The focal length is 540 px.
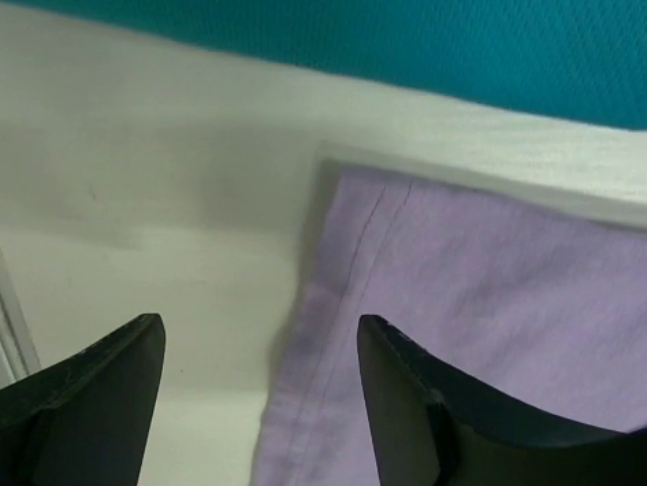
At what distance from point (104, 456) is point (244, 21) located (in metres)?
0.087

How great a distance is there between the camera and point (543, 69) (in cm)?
10.1

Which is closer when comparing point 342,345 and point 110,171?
point 110,171

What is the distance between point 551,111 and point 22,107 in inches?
5.25

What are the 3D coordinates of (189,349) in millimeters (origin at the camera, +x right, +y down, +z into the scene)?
(-48, 38, 185)

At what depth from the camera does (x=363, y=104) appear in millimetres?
141

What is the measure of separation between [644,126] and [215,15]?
86 mm

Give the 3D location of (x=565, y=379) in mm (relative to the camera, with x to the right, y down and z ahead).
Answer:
(82, 46, 185)

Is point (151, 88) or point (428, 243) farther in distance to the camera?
point (428, 243)

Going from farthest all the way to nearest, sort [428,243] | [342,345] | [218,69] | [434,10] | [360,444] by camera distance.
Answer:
[360,444] → [342,345] → [428,243] → [218,69] → [434,10]

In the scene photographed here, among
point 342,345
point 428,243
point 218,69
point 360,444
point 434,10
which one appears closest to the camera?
point 434,10

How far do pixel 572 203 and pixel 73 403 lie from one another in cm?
13.6

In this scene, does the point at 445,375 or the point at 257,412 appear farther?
the point at 257,412

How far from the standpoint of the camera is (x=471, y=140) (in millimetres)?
146

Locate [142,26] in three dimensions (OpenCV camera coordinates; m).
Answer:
(-0.035, -0.042, 0.103)

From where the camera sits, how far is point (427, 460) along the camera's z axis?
82mm

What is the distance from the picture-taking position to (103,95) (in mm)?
141

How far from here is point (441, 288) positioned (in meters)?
0.169

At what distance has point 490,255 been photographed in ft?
0.534

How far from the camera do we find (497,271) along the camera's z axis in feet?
0.544

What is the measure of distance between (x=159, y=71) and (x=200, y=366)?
10.3 centimetres

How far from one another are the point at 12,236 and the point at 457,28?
5.70 inches

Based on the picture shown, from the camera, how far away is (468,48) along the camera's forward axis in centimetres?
9.8
